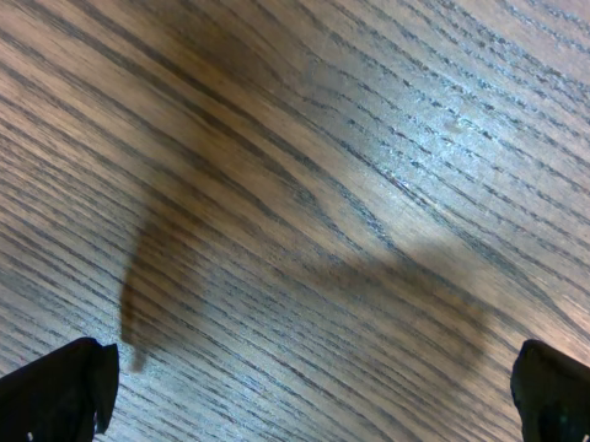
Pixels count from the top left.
Which has the lower depth value, the point at (473, 82) or the point at (248, 420)?
(A) the point at (248, 420)
(B) the point at (473, 82)
(B)

Determine the distance from the point at (326, 283) to the point at (473, 82).
(A) 1.4cm
(B) 5.7cm
(C) 2.8cm
(D) 11.6cm
(B)

Is the gap between the camera and the point at (326, 283) smaller than 5.1cm?
(A) Yes
(B) No
(B)

How much distance separates the camera from the point at (87, 388)?
(A) 8.6cm
(B) 12.7cm
(C) 5.9cm
(D) 4.0cm
(A)

Quick one: depth of the point at (478, 182)?
(A) 9.2cm
(B) 4.4cm
(A)

distance from the point at (224, 226) to the point at (248, 420)?
(A) 21.0cm
(B) 5.5cm
(C) 2.8cm
(D) 10.8cm
(B)

